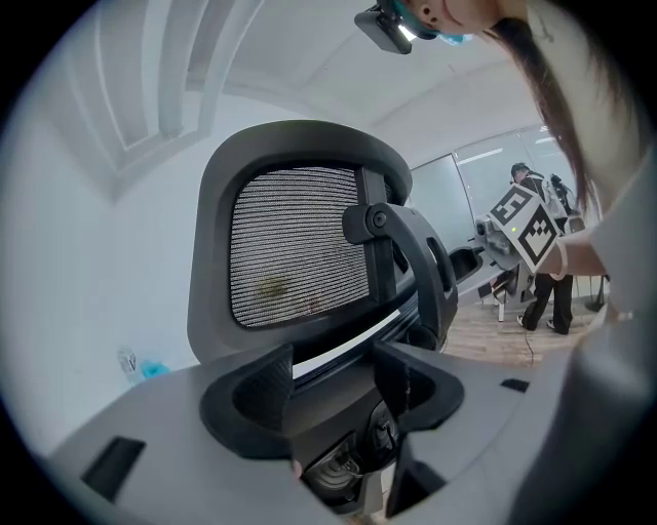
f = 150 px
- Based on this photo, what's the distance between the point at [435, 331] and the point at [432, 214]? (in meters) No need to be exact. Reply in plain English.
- It's about 2.6 m.
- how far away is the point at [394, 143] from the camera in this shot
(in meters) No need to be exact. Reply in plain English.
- It's roughly 2.1 m from the lens.
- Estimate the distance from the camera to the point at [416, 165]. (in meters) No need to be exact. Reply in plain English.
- The camera is 2.0 m from the point at [416, 165].
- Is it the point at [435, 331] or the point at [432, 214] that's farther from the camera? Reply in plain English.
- It would be the point at [432, 214].
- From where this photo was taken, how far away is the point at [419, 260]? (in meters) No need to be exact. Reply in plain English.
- The camera is 0.1 m from the point at [419, 260].
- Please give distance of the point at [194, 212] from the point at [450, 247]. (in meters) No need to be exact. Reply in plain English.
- I'd say 2.8 m.
